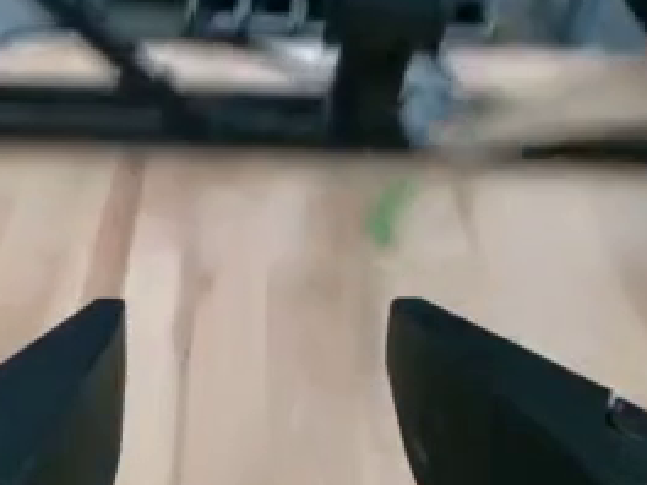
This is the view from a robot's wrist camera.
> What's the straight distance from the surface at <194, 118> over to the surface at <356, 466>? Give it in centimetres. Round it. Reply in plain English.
The surface at <194, 118> and the surface at <356, 466> are 31 centimeters apart.
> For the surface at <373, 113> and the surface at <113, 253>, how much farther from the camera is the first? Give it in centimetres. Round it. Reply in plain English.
The distance from the camera to the surface at <373, 113> exceeds that to the surface at <113, 253> by 10 centimeters.
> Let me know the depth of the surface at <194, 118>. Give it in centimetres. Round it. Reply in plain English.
The distance from the camera to the surface at <194, 118> is 62 centimeters.
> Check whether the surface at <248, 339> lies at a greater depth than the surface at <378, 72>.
Nope.
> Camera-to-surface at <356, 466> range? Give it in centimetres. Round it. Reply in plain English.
The surface at <356, 466> appears at a camera distance of 43 centimeters.
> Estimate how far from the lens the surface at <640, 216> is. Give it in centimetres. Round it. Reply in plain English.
The surface at <640, 216> lies at roughly 62 centimeters from the camera.
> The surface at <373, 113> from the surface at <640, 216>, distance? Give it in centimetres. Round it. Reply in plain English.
The surface at <373, 113> and the surface at <640, 216> sit about 21 centimeters from each other.
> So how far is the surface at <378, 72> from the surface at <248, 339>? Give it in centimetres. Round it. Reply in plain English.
The surface at <378, 72> and the surface at <248, 339> sit about 24 centimeters from each other.
